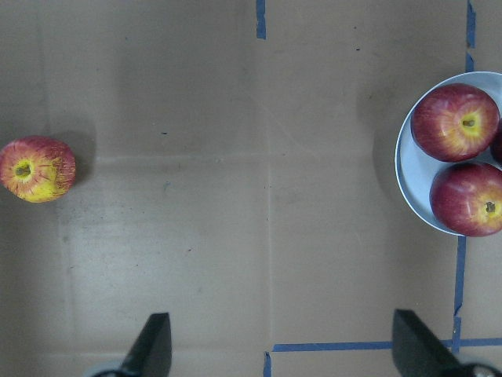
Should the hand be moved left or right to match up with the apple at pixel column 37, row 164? left
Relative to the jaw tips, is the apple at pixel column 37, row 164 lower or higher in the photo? higher
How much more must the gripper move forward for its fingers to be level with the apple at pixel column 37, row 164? roughly 20.9 centimeters
